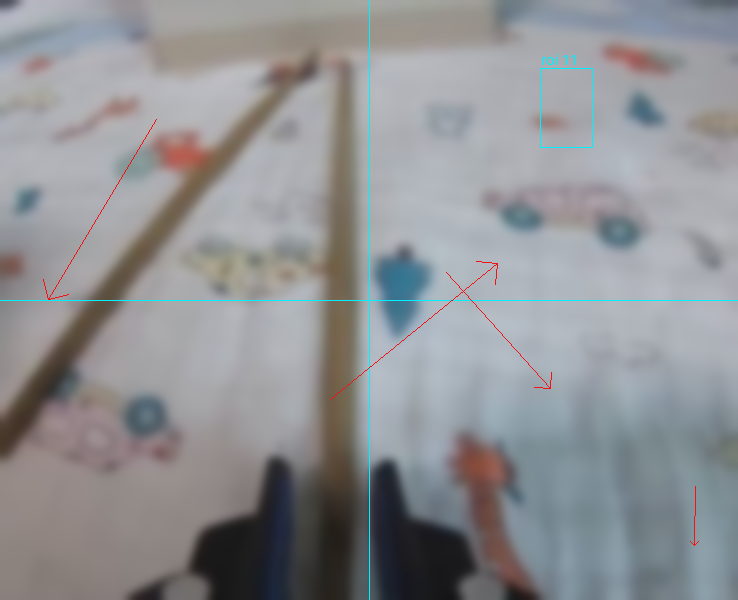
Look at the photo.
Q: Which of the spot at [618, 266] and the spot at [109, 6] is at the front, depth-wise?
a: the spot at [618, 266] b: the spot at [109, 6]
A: a
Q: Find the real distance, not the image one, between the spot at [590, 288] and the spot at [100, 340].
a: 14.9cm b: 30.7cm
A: a
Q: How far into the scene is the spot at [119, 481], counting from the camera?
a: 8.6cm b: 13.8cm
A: b
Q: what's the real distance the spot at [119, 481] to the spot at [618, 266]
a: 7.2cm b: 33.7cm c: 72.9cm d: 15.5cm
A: d
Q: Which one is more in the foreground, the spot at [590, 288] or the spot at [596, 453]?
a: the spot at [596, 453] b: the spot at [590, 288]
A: a
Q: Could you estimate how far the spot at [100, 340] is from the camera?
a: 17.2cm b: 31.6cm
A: a
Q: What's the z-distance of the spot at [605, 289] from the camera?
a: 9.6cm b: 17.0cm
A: b
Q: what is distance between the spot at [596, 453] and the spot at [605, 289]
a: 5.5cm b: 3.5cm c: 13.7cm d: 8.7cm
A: a
